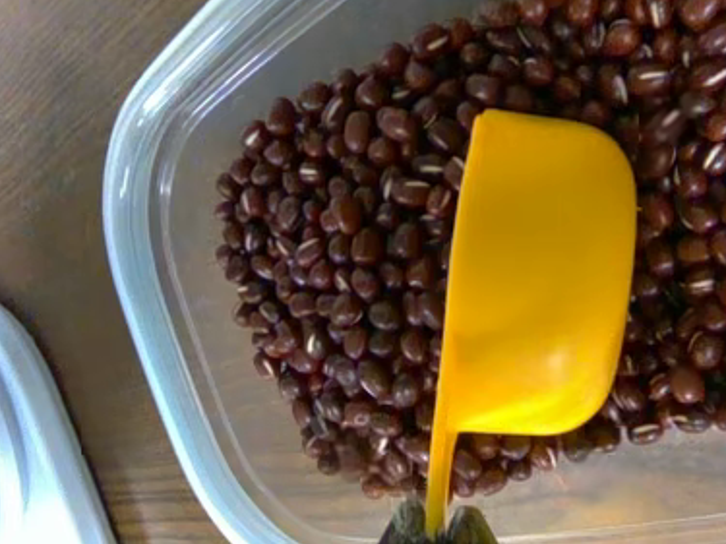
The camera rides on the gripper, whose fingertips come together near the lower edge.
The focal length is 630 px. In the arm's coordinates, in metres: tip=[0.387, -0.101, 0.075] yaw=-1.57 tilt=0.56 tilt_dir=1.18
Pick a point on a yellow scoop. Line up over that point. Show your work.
Yellow scoop: at (539, 277)
Spot straight below the gripper: (533, 452)
Offset right in the picture ≈ 0.006 m
Offset up in the picture ≈ 0.037 m
Picture right, in the arm's axes = (cos(yaw), sin(yaw)) = (cos(-1.57), sin(-1.57)) = (0.001, -1.000)
Picture up, in the arm's axes = (-sin(yaw), cos(yaw)) = (1.000, 0.001)
Move = offset right · picture right + offset up · picture up = 0.006 · (0.001, -1.000) + 0.037 · (1.000, 0.001) = (0.037, -0.006) m
Target = tip + move = (0.387, -0.101) + (0.037, -0.006) = (0.424, -0.107) m
Distance to move = √(0.037² + (-0.006)²) = 0.037 m
Lined up before moving (within 0.02 m)? 0.037 ≥ 0.02, so no
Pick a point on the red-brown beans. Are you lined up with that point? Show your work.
Red-brown beans: at (715, 173)
Spot straight below the gripper: (533, 452)
Offset right in the picture ≈ 0.026 m
Offset up in the picture ≈ 0.053 m
Picture right, in the arm's axes = (cos(yaw), sin(yaw)) = (cos(-1.57), sin(-1.57)) = (0.001, -1.000)
Picture up, in the arm's axes = (-sin(yaw), cos(yaw)) = (1.000, 0.001)
Move = offset right · picture right + offset up · picture up = 0.026 · (0.001, -1.000) + 0.053 · (1.000, 0.001) = (0.053, -0.026) m
Target = tip + move = (0.387, -0.101) + (0.053, -0.026) = (0.440, -0.127) m
Distance to move = √(0.053² + (-0.026)²) = 0.059 m
Lined up (within 0.02 m)? 0.059 ≥ 0.02, so no
